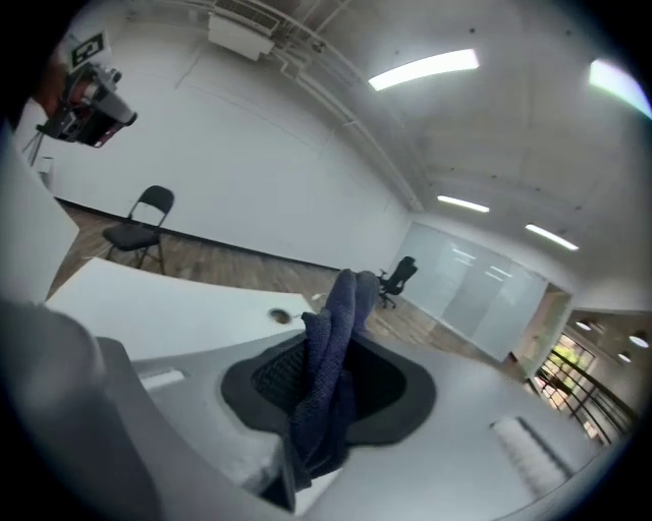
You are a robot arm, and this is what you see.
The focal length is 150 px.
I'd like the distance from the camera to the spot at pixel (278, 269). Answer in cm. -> 248 centimetres
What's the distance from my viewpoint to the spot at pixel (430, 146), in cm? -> 257 centimetres
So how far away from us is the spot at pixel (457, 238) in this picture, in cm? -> 345 centimetres
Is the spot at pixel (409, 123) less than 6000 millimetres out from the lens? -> yes
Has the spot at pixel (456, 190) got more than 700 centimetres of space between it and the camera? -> no
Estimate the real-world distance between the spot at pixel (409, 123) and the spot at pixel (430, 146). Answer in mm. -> 728 millimetres
